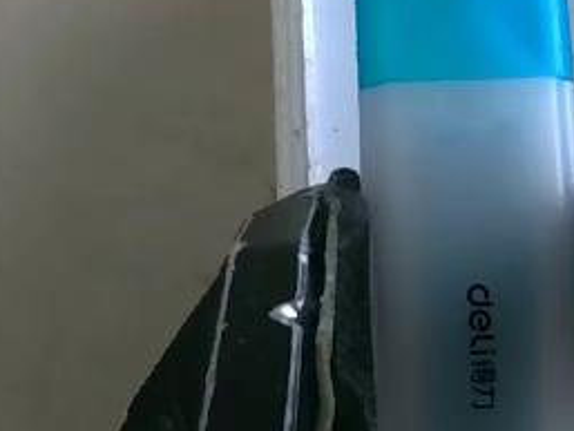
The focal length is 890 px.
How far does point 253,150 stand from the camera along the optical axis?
0.432ft

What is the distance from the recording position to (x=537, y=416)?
85 mm

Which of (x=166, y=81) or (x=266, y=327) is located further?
(x=166, y=81)

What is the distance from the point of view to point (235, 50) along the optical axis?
0.443ft

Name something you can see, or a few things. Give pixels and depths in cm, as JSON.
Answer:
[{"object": "blue-capped translucent highlighter", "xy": [463, 132], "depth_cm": 8.6}]

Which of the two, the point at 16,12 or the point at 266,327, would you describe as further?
the point at 16,12

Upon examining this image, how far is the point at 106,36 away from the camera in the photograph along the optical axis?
5.40 inches

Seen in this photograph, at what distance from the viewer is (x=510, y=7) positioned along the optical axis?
0.09 m

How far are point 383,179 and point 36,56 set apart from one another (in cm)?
7.1

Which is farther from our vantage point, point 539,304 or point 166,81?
point 166,81

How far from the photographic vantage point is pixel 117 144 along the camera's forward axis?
13.4 centimetres

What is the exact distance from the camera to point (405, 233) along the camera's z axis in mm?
87

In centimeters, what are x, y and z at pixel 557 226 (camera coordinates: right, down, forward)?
(2.6, 0.1, 8.5)

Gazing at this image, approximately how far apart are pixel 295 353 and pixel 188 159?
2.76 inches

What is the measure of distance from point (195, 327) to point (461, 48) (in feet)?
0.13

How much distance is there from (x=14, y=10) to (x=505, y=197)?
8.9 centimetres

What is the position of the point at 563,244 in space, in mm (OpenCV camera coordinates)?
(27, 3, 85)

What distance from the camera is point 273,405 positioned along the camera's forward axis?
0.06 metres
